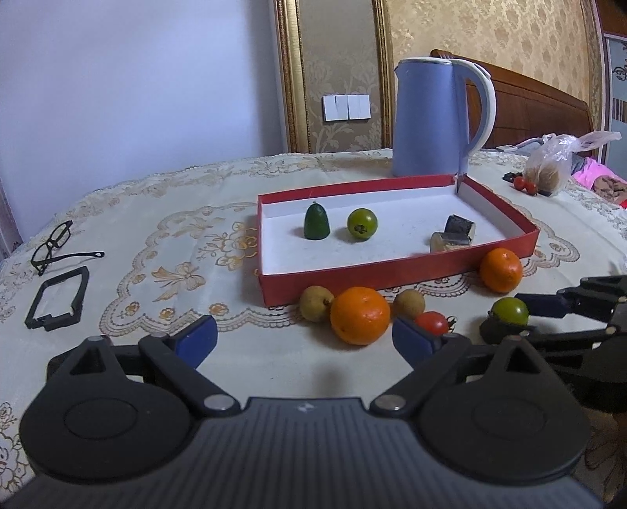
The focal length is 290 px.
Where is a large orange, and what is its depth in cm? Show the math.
Position in the image: (360, 311)
Edges: (330, 315), (390, 315)
Span in the image = 390 - 330 = 60 px
True span ≈ 4.3 cm
Depth = focal length · true span / span in the image = 290 · 4.3 / 60 = 20.8 cm
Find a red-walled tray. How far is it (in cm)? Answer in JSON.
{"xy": [412, 207], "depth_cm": 39.1}
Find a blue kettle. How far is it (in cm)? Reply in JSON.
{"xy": [430, 143], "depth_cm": 44.0}
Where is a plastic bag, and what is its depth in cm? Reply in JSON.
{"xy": [547, 168], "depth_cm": 39.0}
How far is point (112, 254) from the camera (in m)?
0.352
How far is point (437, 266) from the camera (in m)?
0.249
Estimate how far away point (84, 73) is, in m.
0.662
